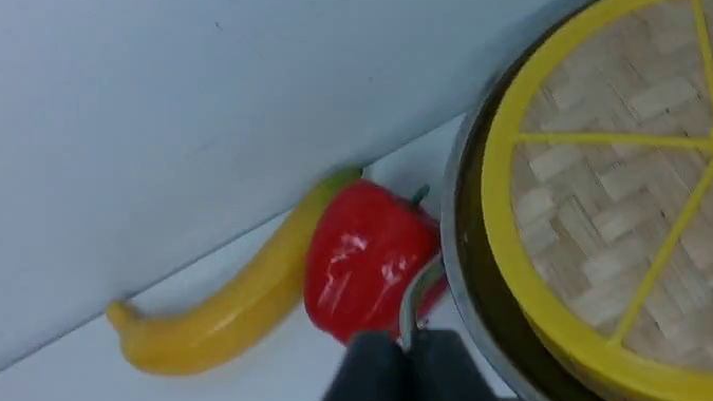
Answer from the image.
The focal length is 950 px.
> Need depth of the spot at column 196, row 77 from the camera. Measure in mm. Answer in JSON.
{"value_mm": 428}
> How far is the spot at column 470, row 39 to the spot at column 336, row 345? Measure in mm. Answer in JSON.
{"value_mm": 192}
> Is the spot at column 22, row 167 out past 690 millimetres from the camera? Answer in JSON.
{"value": false}
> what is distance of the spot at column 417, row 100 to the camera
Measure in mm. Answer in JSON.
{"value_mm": 513}
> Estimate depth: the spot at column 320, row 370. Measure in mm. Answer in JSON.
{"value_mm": 547}
